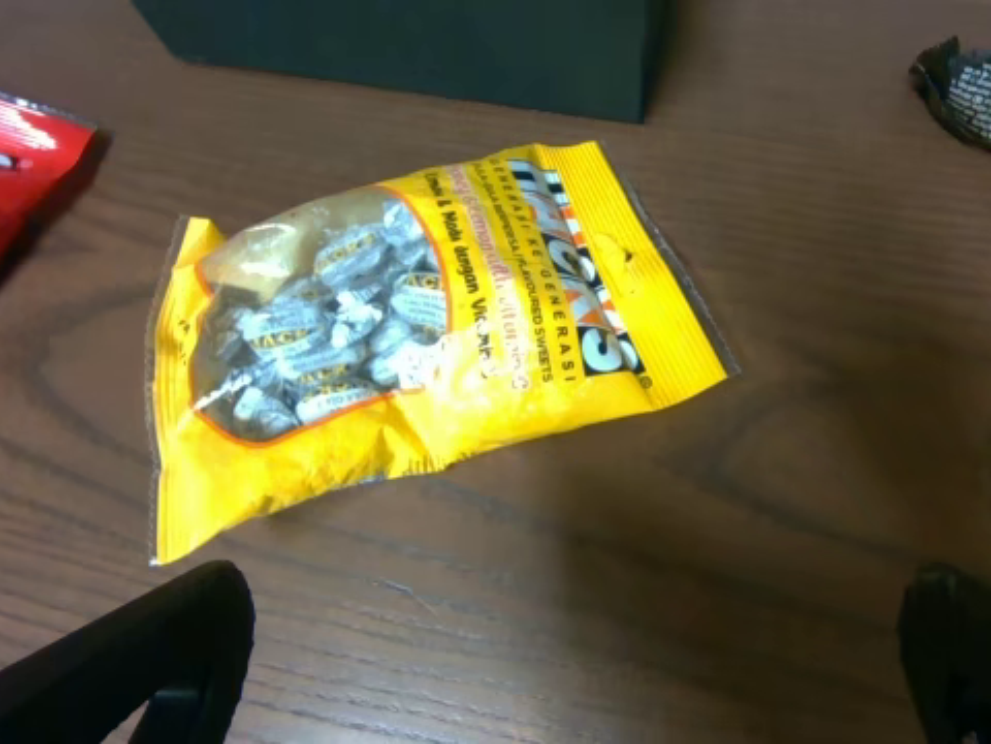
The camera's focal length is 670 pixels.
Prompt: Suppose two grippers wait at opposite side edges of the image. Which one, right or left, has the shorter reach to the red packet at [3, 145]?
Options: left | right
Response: left

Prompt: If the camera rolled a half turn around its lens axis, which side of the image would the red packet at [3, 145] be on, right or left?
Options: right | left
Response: right

